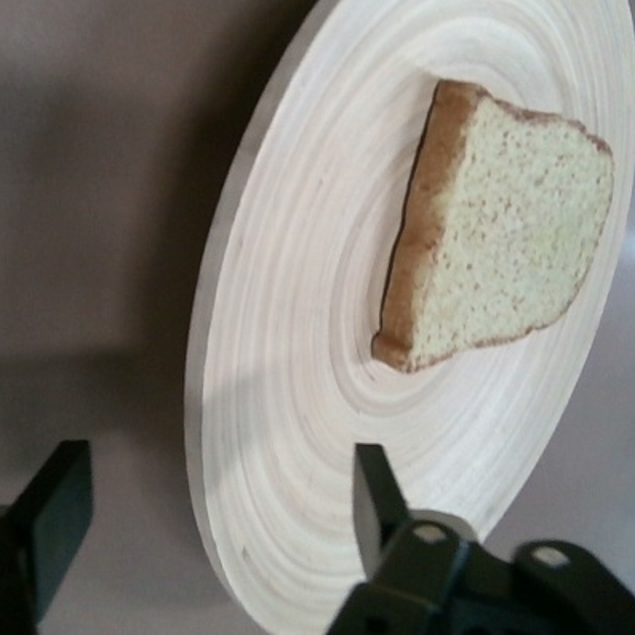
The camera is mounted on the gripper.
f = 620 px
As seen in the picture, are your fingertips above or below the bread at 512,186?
In the picture, the fingertips are below the bread at 512,186.
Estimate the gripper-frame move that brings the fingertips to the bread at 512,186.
The fingertips need to go 0.120 m right, 0.084 m up and 0.112 m forward.
